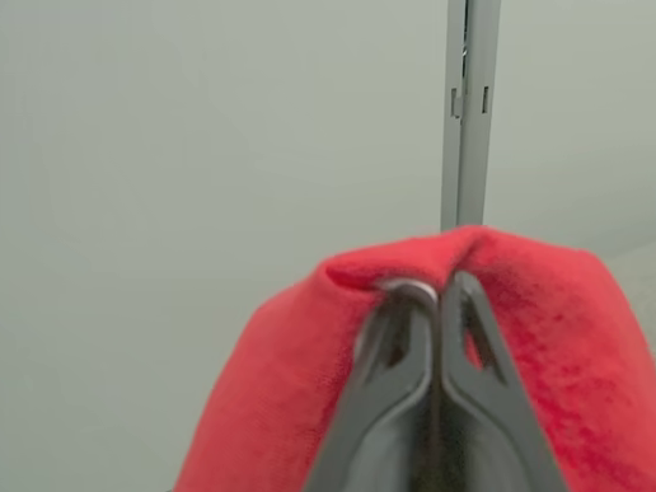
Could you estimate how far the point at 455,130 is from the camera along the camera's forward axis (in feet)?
2.592

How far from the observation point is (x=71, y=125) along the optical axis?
0.556 m

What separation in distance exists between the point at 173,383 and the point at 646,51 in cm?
83.0

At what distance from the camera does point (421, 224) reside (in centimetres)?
80.2

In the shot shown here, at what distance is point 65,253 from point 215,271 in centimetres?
14.6

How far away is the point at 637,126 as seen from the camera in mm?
971

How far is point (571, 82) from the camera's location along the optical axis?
0.855 meters

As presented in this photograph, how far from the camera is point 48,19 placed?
0.516 meters

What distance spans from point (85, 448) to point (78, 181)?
281 mm

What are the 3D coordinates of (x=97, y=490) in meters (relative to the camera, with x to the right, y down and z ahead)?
(-0.242, 0.260, 0.692)

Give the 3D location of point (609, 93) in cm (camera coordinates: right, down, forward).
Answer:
(43.2, -23.6, 90.4)

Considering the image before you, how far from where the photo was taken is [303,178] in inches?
27.23

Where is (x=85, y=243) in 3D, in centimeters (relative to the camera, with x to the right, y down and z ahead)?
(-21.6, -0.3, 59.8)

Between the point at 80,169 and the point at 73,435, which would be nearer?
the point at 80,169

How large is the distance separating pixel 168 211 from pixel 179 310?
4.30 inches

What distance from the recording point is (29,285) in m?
0.586

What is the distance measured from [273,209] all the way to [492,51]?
344 millimetres

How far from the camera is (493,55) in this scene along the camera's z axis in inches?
30.26

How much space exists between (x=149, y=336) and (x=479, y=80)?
0.495 m
